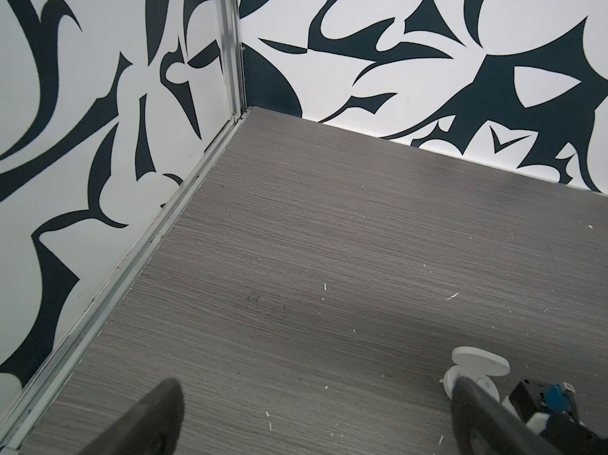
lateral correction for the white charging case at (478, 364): right
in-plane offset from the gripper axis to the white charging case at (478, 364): right: 19.1 centimetres, then down: 17.7 centimetres
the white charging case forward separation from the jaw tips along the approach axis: 15.9 centimetres
